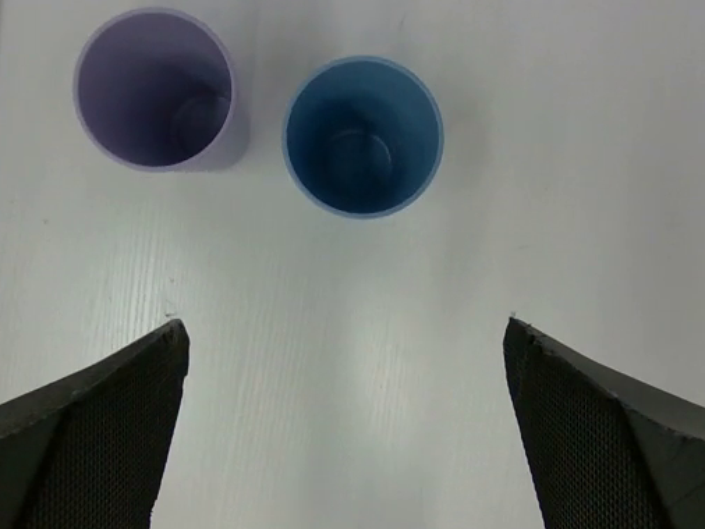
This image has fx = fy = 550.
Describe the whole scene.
Two empty cups, one purple and one blue, stand on a pale, whitish surface, seen from above. The purple cup is to the left of the blue one. The two dark, textured fingers of a gripper reach in from the lower left and lower right, with nothing between them.
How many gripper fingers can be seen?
Two fingers
Tell me the distance from the viewpoint to the spot at (697,305). Give it in metres.
0.433 m
Which is further off, the blue cup at (362,135) or the lilac cup at (155,88)?
The blue cup
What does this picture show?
It shows a gripper's open dark fingers over a pale surface with a purple cup and a blue cup on it.
